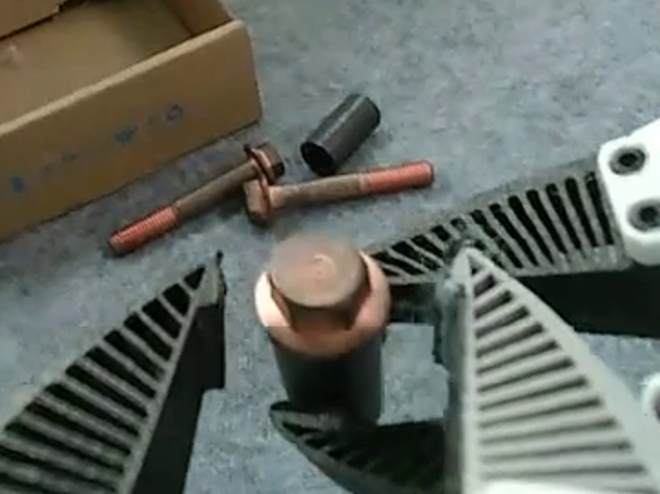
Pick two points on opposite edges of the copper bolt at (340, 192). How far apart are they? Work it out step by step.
Actual span ≈ 7.3 cm
Edge pixels: (247, 202), (430, 183)
Span in the image = √((430 - 247)² + (202 - 183)²) = 184 px
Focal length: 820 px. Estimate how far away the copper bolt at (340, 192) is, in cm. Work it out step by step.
Distance from the camera = focal length × actual span / span in the image = 820 × 7.3 / 184 = 32.5 cm
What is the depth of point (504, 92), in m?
0.359
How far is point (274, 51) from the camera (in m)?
0.397
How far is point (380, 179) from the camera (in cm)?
32.2
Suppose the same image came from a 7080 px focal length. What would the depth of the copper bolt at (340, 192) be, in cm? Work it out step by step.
Distance from the camera = focal length × actual span / span in the image = 7080 × 7.3 / 184 = 280.9 cm
